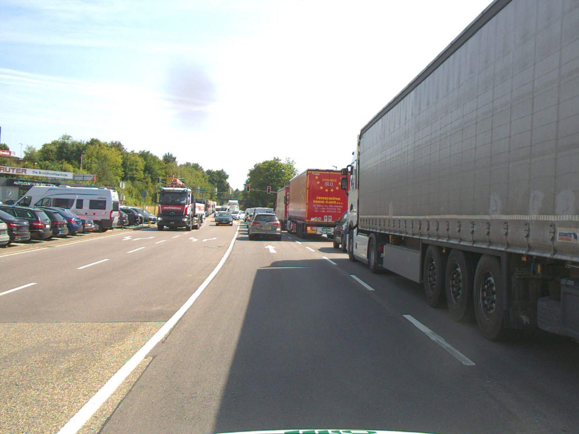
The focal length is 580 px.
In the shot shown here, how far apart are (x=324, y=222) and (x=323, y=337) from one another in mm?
26350

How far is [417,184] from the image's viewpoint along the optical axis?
10635mm

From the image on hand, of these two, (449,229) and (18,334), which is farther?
(449,229)

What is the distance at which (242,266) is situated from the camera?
17075 mm

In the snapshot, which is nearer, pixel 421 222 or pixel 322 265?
pixel 421 222

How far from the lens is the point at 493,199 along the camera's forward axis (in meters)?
7.00

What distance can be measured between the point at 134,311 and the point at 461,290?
5.02 metres

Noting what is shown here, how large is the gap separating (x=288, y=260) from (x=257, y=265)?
209 cm

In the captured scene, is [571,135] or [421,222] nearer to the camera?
[571,135]

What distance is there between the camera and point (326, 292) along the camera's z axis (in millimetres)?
11471

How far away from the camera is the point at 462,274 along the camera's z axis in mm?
8405

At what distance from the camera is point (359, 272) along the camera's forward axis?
50.7 ft

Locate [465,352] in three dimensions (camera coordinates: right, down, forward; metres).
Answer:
(1.98, 1.46, 6.57)

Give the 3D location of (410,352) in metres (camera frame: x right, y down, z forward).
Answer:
(1.36, 1.44, 6.54)

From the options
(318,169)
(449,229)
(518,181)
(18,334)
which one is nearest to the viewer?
(518,181)

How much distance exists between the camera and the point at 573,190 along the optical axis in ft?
16.9

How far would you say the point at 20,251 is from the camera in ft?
70.0

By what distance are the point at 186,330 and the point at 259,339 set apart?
1117mm

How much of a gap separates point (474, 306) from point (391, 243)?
595 centimetres

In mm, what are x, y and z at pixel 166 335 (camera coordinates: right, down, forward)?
(-1543, 1423, 7388)

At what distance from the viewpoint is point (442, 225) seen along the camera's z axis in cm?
913

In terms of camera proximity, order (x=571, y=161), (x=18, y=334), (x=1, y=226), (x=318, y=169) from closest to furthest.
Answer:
(x=571, y=161)
(x=18, y=334)
(x=1, y=226)
(x=318, y=169)

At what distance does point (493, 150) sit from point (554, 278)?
1.63 m
